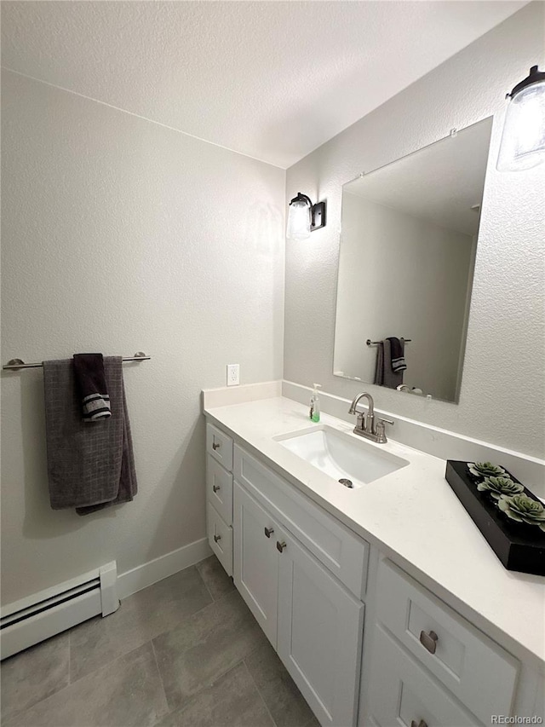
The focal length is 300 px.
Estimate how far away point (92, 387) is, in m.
1.202
